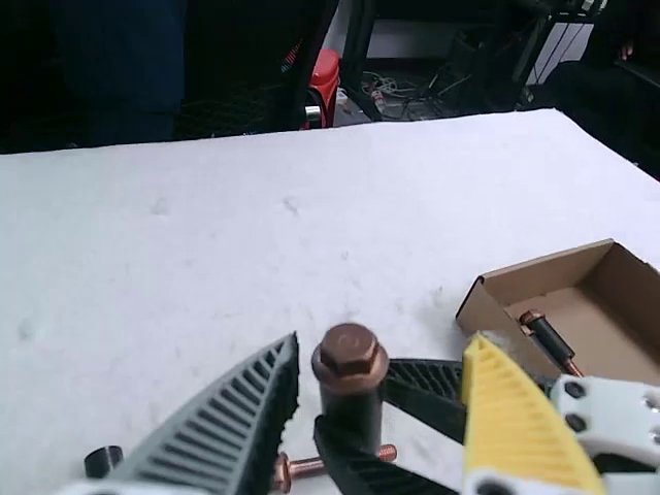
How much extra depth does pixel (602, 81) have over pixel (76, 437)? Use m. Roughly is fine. 1.2
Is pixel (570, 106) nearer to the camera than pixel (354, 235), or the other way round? pixel (354, 235)
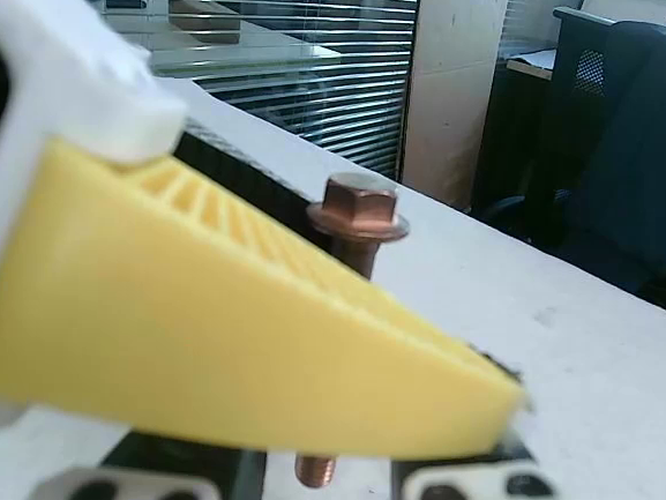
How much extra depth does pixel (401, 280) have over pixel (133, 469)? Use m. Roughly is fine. 0.3
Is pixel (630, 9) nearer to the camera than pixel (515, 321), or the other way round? pixel (515, 321)
